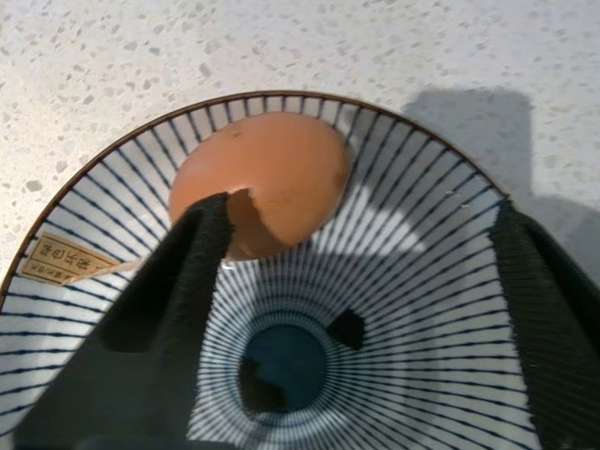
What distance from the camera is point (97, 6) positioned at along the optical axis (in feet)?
0.605

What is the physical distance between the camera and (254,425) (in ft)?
0.553

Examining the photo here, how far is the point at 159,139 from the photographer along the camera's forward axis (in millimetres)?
155

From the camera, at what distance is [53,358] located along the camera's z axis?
6.12 inches

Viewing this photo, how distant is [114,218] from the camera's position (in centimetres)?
15.8

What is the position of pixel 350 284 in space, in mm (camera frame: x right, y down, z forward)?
(18, 22, 176)

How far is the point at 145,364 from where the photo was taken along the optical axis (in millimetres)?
76

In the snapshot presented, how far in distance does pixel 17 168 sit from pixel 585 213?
0.210 m

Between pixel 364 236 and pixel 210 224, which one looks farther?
pixel 364 236

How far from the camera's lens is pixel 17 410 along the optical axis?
0.483 ft

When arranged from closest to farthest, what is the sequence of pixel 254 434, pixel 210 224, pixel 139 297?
pixel 139 297 → pixel 210 224 → pixel 254 434

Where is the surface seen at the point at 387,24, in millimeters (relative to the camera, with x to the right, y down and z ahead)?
(33, -76, 188)

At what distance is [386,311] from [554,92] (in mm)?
107

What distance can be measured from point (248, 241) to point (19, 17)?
0.410 ft

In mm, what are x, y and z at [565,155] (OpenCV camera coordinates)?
(102, -26, 185)

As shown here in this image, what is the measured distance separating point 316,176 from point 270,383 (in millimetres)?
77

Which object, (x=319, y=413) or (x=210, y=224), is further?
(x=319, y=413)

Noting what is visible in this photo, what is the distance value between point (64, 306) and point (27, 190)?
0.048 metres

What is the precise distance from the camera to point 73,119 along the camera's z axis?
0.588 ft

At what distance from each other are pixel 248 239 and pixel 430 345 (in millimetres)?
81

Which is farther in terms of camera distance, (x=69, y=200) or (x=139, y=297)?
(x=69, y=200)

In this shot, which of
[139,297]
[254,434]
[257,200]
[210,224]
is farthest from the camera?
[254,434]

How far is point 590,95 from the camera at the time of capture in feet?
0.615
